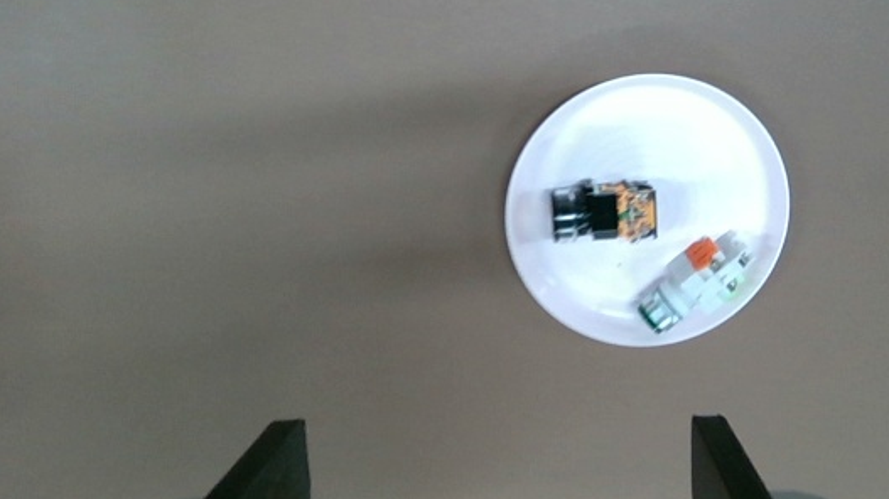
Would a 67 cm advance of the TCP along its approach vector fall short of the white plate at column 707, row 164?
Answer: nope
Should the TCP slide left or right to align with the white plate at column 707, row 164?
Answer: right
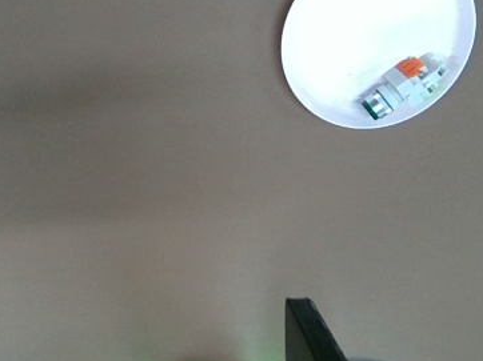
Would a 18 cm advance of the TCP along its approach vector fall short of the white plate at column 378, row 33?
Answer: yep
Should the TCP slide left or right to align with the white plate at column 378, row 33?
Answer: right
